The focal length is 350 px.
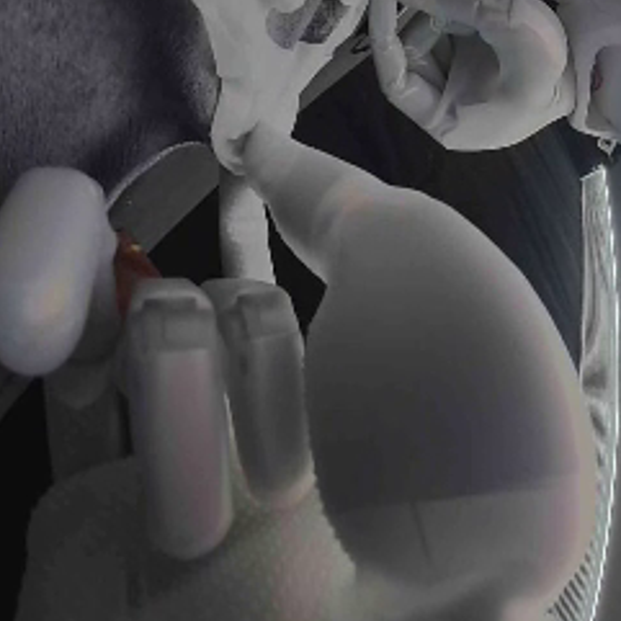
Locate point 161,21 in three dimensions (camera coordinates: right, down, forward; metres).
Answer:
(-0.040, -0.060, 0.073)

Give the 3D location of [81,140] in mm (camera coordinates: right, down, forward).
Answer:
(-68, -38, 84)

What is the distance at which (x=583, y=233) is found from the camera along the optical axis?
5.393 feet

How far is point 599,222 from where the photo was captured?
1561 mm

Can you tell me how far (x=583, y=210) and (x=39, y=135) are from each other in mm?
2389

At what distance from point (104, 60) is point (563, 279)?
6.348ft

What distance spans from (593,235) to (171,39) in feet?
7.402

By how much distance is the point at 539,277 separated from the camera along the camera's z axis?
1373 millimetres

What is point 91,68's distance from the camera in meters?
0.066

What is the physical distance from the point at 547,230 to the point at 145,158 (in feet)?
5.953

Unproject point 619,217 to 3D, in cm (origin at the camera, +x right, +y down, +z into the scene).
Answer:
(172.7, -34.6, 144.5)

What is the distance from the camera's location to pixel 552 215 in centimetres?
148.4

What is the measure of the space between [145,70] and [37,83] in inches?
1.45

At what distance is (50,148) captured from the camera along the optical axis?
74mm

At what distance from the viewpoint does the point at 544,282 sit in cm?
139.2

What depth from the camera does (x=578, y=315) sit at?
4.997ft

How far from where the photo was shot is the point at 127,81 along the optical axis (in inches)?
3.21
